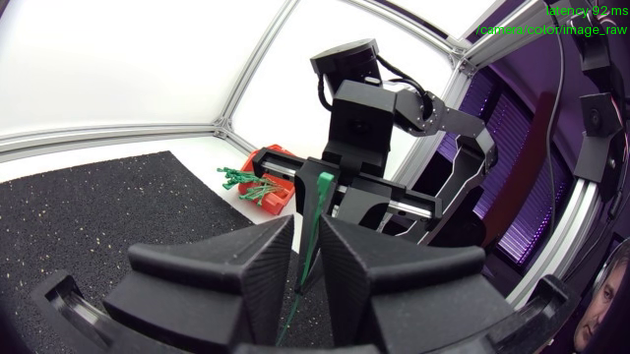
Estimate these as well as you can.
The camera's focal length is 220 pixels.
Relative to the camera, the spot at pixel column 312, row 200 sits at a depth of 0.147 m.
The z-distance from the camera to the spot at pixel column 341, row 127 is 0.161 m.
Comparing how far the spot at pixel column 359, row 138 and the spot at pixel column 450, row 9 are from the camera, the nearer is the spot at pixel column 359, row 138.
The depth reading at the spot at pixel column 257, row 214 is 0.547 m.
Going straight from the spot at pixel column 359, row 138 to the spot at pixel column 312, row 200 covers 0.058 m.
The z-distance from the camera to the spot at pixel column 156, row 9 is 0.354 m.
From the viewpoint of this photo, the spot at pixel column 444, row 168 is 1.307 m away.
